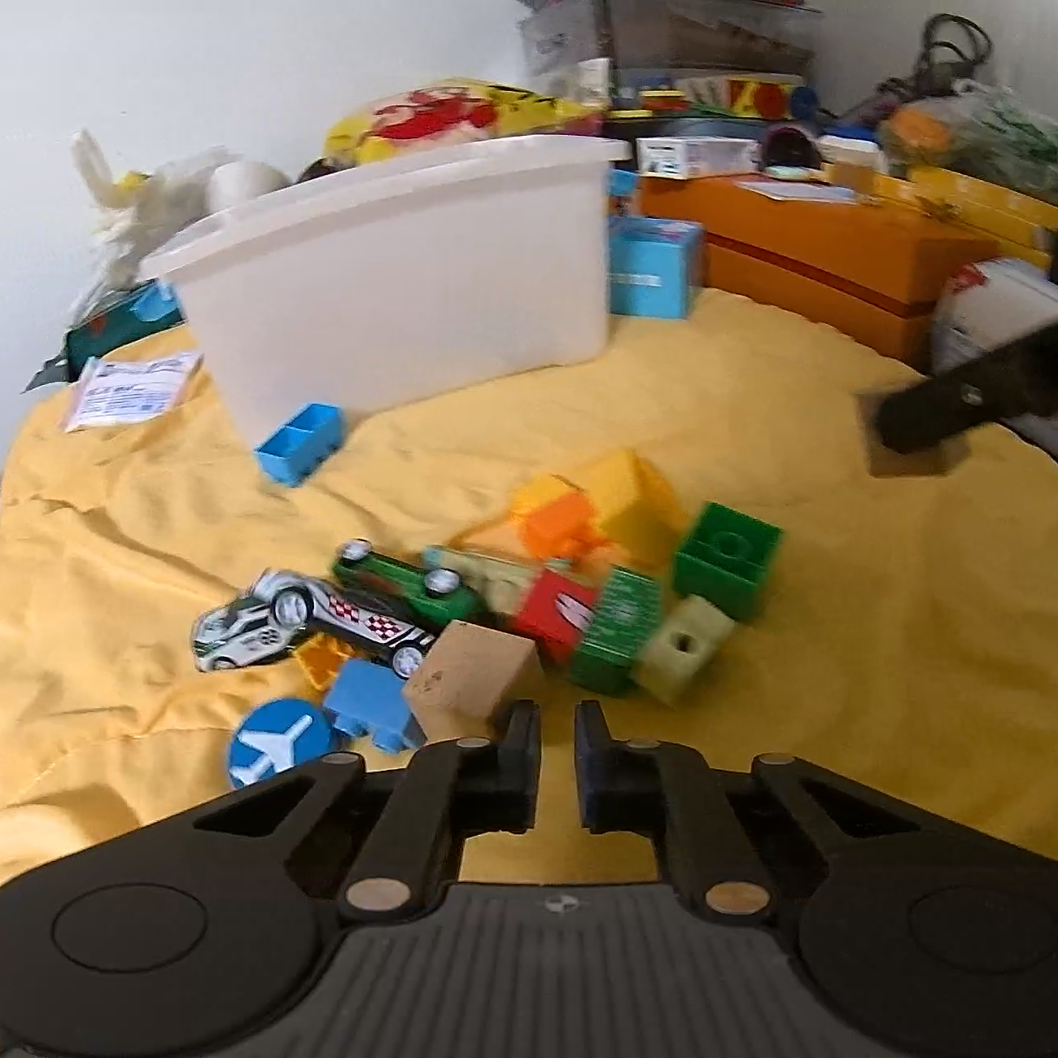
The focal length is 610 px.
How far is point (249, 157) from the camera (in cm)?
53.4
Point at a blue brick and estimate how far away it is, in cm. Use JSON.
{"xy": [374, 713], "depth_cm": 16.8}
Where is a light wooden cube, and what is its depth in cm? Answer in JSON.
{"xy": [474, 680], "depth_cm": 15.8}
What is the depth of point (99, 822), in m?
0.148
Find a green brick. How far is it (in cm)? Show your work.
Position in the image: (728, 558)
Edges: (680, 544), (766, 578)
Apparent span = sqrt((766 - 680)**2 + (578 - 544)**2) = 92 px
Real span ~ 3.1 cm
Distance = focal length * real span / apparent span = 610 * 3.1 / 92 = 20.6 cm
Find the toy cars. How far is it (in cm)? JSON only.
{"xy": [313, 623], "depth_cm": 19.6}
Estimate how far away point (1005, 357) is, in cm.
10.2
